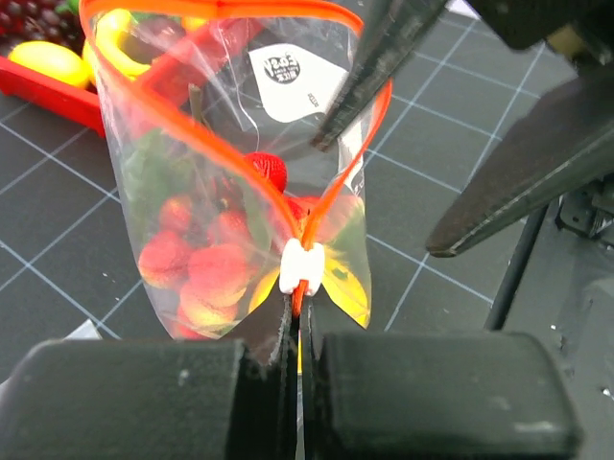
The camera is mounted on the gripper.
(1) Distance from camera: which is greater, pixel (17, 84) or pixel (141, 446)?
Solution: pixel (17, 84)
(2) distance from camera to pixel (8, 288), in mm?
Solution: 353 mm
(3) How far apart, point to point, are pixel (8, 288) and pixel (73, 175), in mm?
Solution: 141 mm
(4) From the camera's point of view, is pixel (103, 220) more than 700 mm away?
Solution: nope
(5) Say the depth of pixel (107, 157). Use mm.
Solution: 442 mm
(6) What's the camera depth reading for pixel (73, 175), in mm?
Solution: 429 mm
(7) From the camera, how far is pixel (443, 185), in mm?
Solution: 415 mm
